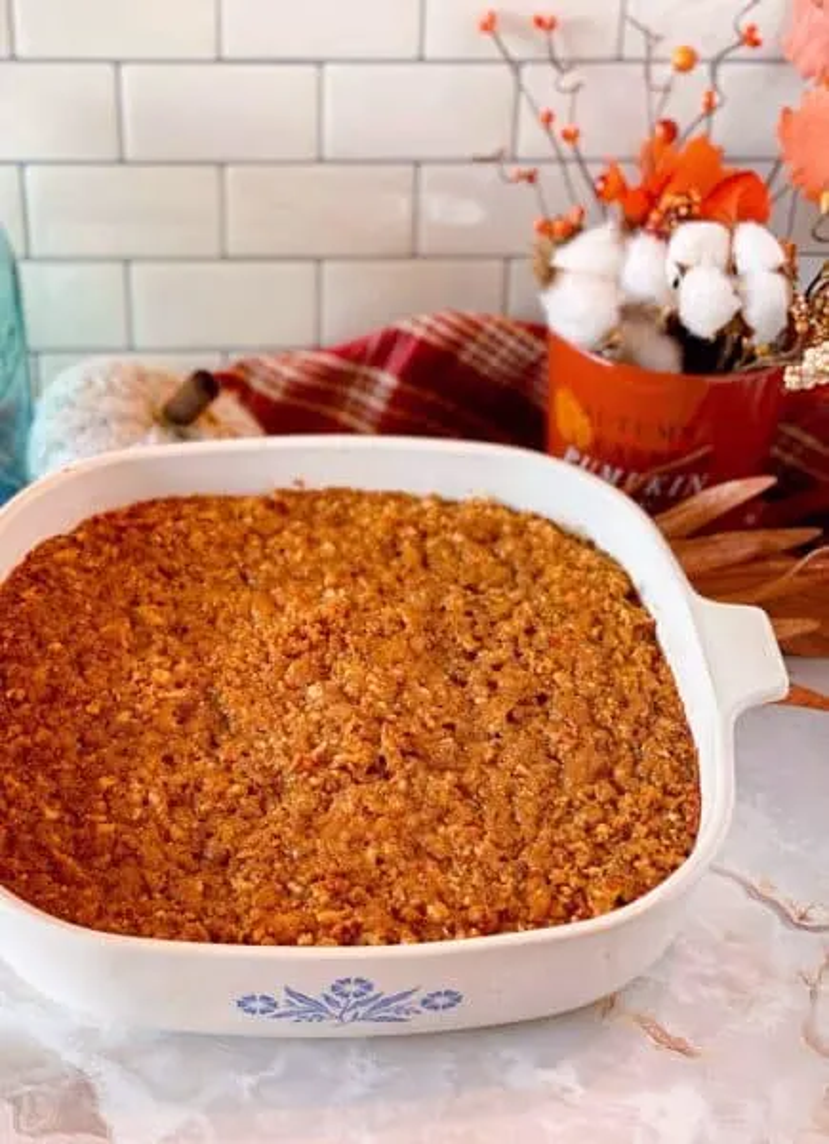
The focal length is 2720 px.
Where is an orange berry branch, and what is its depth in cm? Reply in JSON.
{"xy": [542, 111], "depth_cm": 144.7}
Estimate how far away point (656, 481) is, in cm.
136.7
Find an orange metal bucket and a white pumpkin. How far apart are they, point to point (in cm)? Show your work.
Orange metal bucket: pixel (658, 424), depth ≈ 134.6 cm
White pumpkin: pixel (124, 412), depth ≈ 139.5 cm
Gap in the image plane ≈ 27.0 cm
Depth gap = 139.5 − 134.6 = 4.9 cm
Straight-line distance = √(gap in the image plane² + depth gap²) = √(27.0² + 4.9²) = 27.4 cm
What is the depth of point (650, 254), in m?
1.33
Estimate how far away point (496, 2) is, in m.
1.42
